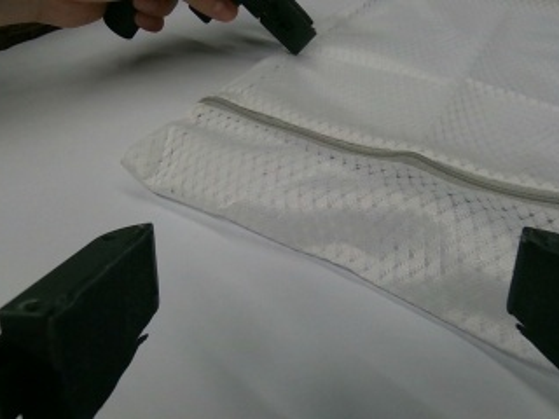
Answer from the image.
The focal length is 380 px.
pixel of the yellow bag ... Can't see any yellow bag
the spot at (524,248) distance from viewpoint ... 3 in
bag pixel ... (467,112)
